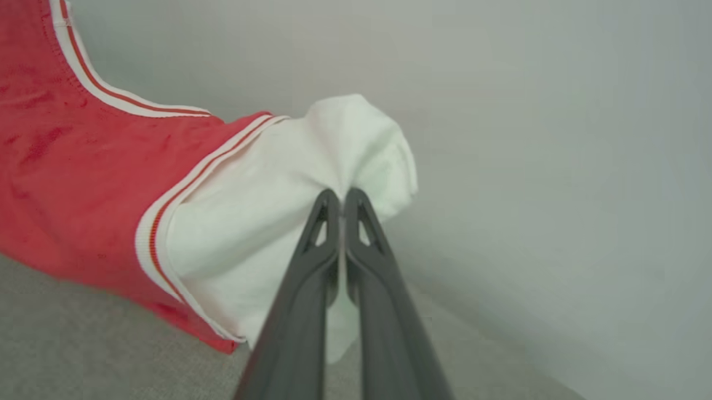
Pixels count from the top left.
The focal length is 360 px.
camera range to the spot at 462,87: 12.7 inches
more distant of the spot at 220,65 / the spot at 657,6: the spot at 220,65
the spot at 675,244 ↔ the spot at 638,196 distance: 2.7 inches
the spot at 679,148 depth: 11.4 inches
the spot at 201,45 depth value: 15.4 inches
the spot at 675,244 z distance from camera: 13.6 inches
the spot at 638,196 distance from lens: 12.9 inches
